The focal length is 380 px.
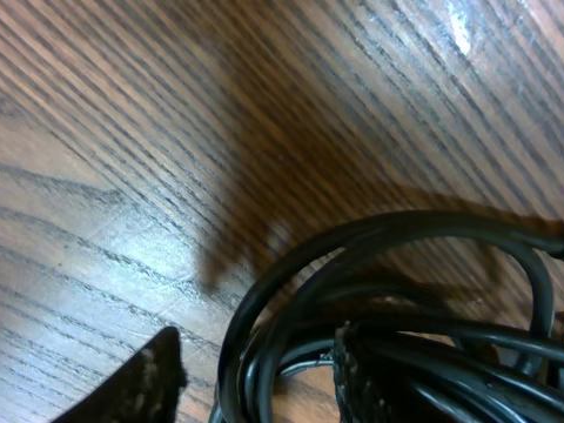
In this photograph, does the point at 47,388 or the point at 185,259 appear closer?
the point at 185,259

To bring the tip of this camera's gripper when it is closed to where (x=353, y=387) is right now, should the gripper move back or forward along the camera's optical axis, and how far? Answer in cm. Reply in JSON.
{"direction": "back", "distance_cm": 1.9}

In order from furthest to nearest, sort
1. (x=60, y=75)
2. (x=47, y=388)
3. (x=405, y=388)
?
(x=47, y=388) > (x=60, y=75) > (x=405, y=388)

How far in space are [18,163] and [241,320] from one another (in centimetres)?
7.2

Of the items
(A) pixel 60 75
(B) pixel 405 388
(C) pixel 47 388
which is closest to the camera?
(B) pixel 405 388

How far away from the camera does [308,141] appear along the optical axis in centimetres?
9.1

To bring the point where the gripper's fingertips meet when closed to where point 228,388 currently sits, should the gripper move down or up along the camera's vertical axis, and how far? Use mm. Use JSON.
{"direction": "down", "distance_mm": 18}

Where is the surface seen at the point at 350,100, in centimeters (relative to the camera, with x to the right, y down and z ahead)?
(1.5, -2.5, 8.7)

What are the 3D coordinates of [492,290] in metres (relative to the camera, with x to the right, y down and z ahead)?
(0.058, 0.022, 0.107)

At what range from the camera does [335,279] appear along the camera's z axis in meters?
0.10

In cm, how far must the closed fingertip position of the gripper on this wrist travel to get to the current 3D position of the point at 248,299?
1.5

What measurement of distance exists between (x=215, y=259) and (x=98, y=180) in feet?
0.12

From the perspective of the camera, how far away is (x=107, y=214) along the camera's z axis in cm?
9.9

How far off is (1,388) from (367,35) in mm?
158

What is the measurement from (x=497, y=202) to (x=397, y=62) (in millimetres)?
43

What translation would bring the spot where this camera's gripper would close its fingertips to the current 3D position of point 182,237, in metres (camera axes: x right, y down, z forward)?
(-0.020, -0.027, 0.006)

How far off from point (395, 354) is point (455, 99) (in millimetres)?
66

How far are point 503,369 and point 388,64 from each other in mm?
84

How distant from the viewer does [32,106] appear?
8.8 centimetres

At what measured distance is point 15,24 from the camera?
0.265 feet

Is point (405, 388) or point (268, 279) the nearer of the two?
point (405, 388)

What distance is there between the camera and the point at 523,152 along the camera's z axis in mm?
92

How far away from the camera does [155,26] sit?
0.266 feet

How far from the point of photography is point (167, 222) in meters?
0.10

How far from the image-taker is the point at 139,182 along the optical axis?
95 millimetres

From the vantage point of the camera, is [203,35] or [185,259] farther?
[185,259]

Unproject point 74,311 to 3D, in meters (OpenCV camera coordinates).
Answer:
(-0.063, 0.031, 0.112)
